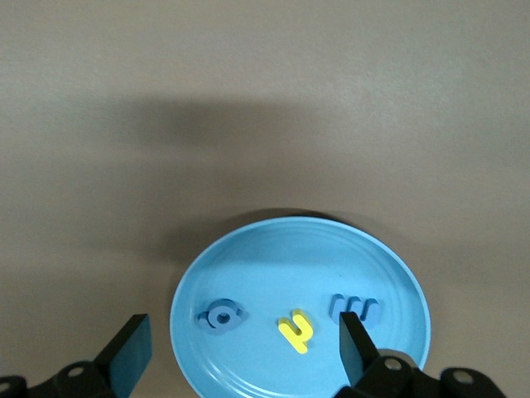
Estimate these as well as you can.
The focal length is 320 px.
Centering the tool tip on the small yellow letter calls for a sideways translation of 3.9 cm right.
Pointing the TCP at the small yellow letter means moving it in the image down.
The fingertips would draw even with the small yellow letter after a forward move of 8.7 cm.
The side offset from the fingertips to the blue plate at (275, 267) works out to 1.8 cm right.
Only counting the approach direction, the blue plate is forward of the fingertip plane by 8.8 cm.
